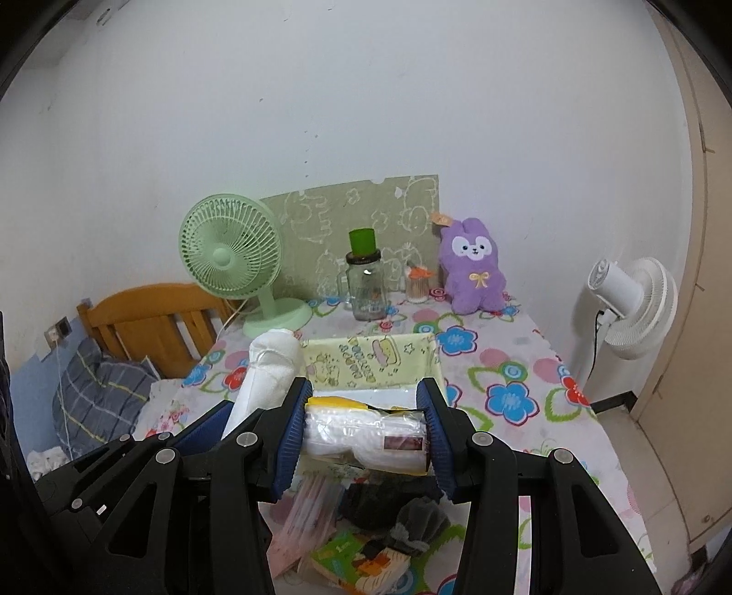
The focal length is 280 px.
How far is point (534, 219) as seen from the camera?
1.954 ft

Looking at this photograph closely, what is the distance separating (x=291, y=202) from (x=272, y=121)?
0.697ft

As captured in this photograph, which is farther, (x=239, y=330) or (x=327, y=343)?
(x=239, y=330)

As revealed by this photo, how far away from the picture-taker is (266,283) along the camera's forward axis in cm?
52.4

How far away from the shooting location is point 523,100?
1.473ft

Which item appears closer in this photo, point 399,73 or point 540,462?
point 540,462

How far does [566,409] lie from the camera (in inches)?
11.90

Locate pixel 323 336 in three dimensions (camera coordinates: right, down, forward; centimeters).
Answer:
(-8.3, 4.7, 56.9)

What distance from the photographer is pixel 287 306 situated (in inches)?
26.45

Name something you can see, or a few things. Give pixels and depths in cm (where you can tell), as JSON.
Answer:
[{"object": "yellow basket", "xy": [366, 362], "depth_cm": 37.4}, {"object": "bench", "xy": [526, 353], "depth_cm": 42.5}, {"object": "small book", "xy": [348, 563]}]

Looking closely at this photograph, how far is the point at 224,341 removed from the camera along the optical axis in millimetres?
602

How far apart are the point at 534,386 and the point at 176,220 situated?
3.029 ft

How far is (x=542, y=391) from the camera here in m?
0.345

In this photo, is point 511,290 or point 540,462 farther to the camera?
point 511,290

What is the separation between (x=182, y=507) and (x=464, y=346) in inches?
18.84

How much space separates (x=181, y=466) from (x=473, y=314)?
22.69 inches

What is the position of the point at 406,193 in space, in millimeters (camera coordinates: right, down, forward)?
(99, -276, 602)

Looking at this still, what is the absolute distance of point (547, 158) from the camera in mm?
513
